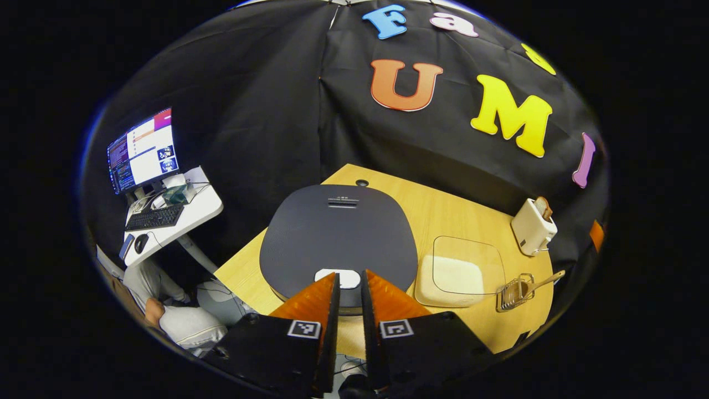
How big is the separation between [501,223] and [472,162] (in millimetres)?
300

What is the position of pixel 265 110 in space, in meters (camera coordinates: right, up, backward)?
(-0.421, 0.491, -0.661)

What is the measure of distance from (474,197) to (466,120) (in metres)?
0.350

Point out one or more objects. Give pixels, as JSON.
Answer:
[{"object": "small chopstick holder", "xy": [514, 292]}, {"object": "wooden spoon", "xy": [540, 282]}]

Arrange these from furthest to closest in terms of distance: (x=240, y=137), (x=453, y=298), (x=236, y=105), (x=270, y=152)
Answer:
(x=270, y=152), (x=240, y=137), (x=236, y=105), (x=453, y=298)

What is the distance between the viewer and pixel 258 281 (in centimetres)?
27.7

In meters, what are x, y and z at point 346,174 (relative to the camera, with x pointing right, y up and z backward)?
(-0.025, 0.118, -0.695)

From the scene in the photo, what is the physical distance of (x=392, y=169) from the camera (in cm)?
73.6

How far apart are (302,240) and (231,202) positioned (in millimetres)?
845

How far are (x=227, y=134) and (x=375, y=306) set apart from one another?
0.906 m

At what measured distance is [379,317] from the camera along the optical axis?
0.253 ft

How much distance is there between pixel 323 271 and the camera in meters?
0.169

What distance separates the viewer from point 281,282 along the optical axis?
152 millimetres

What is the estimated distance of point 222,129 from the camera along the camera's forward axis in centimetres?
58.7

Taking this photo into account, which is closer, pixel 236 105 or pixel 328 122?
pixel 236 105

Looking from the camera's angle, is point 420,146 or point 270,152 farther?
point 270,152

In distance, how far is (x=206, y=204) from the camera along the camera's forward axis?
455 millimetres

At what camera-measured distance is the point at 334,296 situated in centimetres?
10.3
